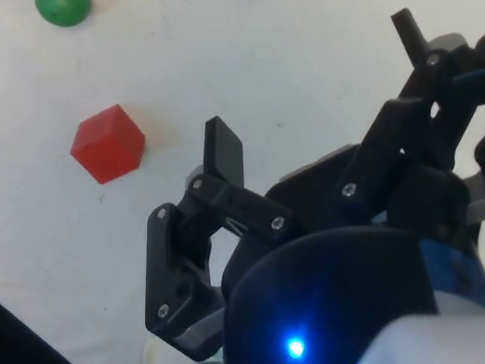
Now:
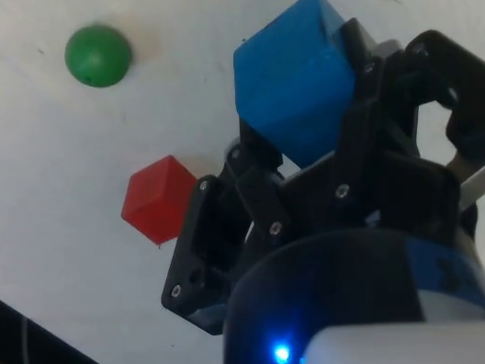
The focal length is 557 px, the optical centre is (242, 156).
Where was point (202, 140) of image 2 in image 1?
[147, 91]
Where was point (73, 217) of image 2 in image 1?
[22, 163]
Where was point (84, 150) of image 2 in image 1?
[39, 94]
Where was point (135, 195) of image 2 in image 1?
[84, 136]
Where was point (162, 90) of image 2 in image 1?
[115, 40]
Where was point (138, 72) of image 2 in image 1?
[95, 21]
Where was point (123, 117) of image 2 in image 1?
[78, 64]
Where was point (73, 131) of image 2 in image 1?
[32, 75]
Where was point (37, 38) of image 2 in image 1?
out of view
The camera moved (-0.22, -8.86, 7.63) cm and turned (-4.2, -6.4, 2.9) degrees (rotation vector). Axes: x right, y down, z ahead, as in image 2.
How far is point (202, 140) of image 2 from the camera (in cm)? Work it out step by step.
Match in image 1: (147, 91)
Lens distortion: small
Corrected for the turn = (147, 91) rotated by (4.2, 6.4, -2.9) degrees = (205, 54)
Disparity in y = 54 − 140 = -86 px
Pixels from centre = 54 − 156 = -102 px
Depth = (focal length × move down − pixels from centre × move ahead) / disparity = (557 × (-8.86) − (-102) × 7.63) / (-86) = (-4935.02 − (-778.26)) / (-86) = -4156.76 / (-86) = 48.3 cm
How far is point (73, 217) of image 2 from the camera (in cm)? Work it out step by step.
Match in image 1: (22, 163)
Lens distortion: small
Corrected for the turn = (22, 163) rotated by (4.2, 6.4, -2.9) degrees = (91, 132)
Disparity in y = 132 − 217 = -85 px
Pixels from centre = 132 − 156 = -24 px
Depth = (focal length × move down − pixels from centre × move ahead) / disparity = (557 × (-8.86) − (-24) × 7.63) / (-85) = (-4935.02 − (-183.12)) / (-85) = -4751.9 / (-85) = 55.9 cm
